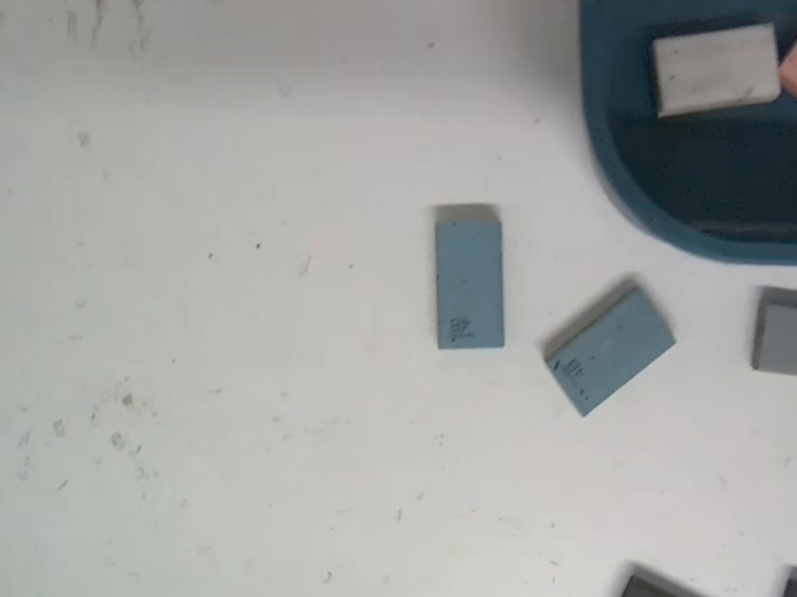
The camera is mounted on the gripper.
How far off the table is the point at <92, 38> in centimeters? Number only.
0.0

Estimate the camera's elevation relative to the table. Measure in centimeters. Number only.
27.9

